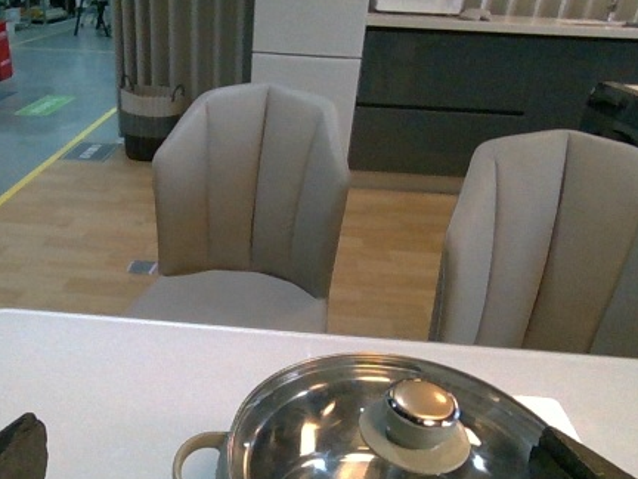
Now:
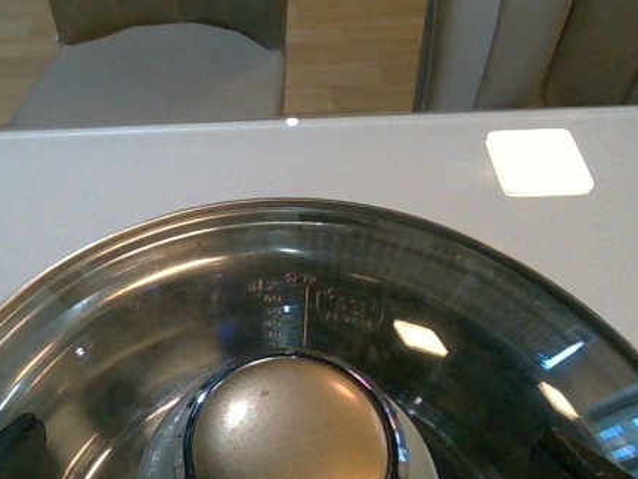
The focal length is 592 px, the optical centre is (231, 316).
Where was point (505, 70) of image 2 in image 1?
[493, 330]
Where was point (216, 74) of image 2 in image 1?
[277, 310]
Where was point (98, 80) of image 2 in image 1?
[187, 303]
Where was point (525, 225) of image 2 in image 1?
hidden
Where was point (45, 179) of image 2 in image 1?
[205, 351]
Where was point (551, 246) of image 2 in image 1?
hidden
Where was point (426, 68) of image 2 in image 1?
[436, 322]
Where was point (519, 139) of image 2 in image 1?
[501, 363]
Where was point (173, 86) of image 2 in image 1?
[244, 314]
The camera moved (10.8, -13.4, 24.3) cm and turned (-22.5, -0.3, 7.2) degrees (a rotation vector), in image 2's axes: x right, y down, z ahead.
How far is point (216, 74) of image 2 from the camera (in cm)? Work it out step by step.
In image 1: (277, 310)
Lens distortion: small
With the camera's turn undone = (277, 310) rotated by (22.5, 0.3, -7.2) degrees = (268, 58)
Disparity in x = 268 - 216 = 52 px
Pixels from centre = 268 - 231 = 37 px
Depth = (focal length * move right - pixels from centre * move ahead) / disparity = (592 * 10.8 - 37 * 24.3) / 52 = (6393.6 - 899.1) / 52 = 5494.5 / 52 = 105.7 cm
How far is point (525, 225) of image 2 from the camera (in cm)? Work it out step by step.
In image 1: hidden, so can't triangulate
Depth: about 41.7 cm
